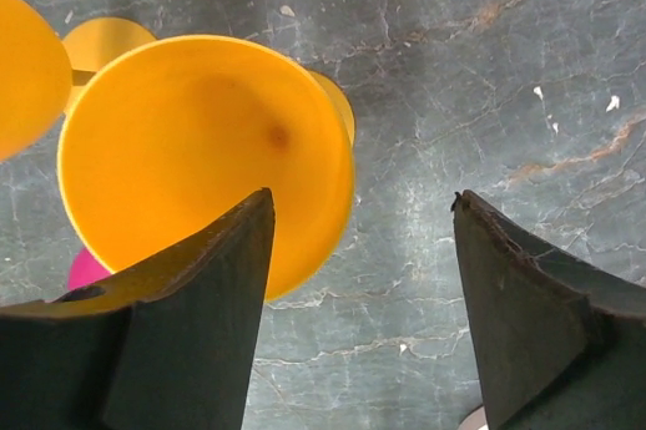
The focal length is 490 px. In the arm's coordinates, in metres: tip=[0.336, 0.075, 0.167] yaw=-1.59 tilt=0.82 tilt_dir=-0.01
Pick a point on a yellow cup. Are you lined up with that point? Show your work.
Yellow cup: at (192, 122)
Going straight down, the gripper lands at: (366, 161)
Offset right in the picture: about -0.067 m
Offset up in the picture: about 0.026 m
Picture right, in the arm's axes = (cos(yaw), sin(yaw)) = (cos(-1.59), sin(-1.59)) = (-0.019, -1.000)
Picture up, in the arm's axes = (-sin(yaw), cos(yaw)) = (1.000, -0.019)
Move = offset right * picture right + offset up * picture up = -0.067 * (-0.019, -1.000) + 0.026 * (1.000, -0.019) = (0.027, 0.067) m
New position = tip + move = (0.336, 0.075) + (0.027, 0.067) = (0.363, 0.142) m
Distance to move = sqrt(0.027^2 + 0.067^2) = 0.072 m
Lined up (within 0.02 m)? 0.072 >= 0.02, so no
